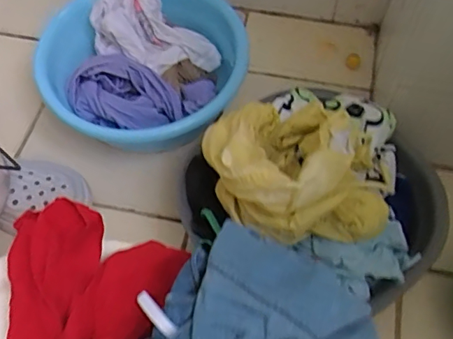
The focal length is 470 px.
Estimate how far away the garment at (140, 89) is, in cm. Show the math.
Endpoints: (71, 76), (196, 111)
True size ≈ 19.7 cm
Size in the image = √((196 - 71)² + (111 - 76)²) = 130 px
Distance = focal length × true size / size in the image = 470 × 19.7 / 130 = 71.2 cm
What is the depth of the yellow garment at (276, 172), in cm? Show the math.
Endpoints: (202, 156), (372, 156)
True size ≈ 18.4 cm
Size in the image = 372 - 202 = 170 px
Distance = focal length × true size / size in the image = 470 × 18.4 / 170 = 50.9 cm
